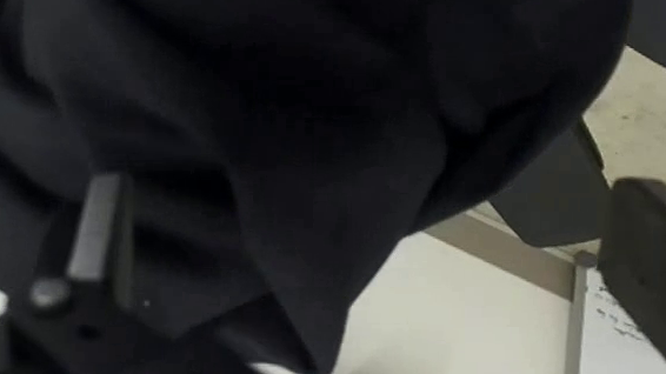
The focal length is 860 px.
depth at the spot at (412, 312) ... 150.4 cm
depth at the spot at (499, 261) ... 162.3 cm
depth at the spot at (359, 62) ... 17.5 cm
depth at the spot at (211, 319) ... 19.6 cm
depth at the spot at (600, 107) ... 145.6 cm
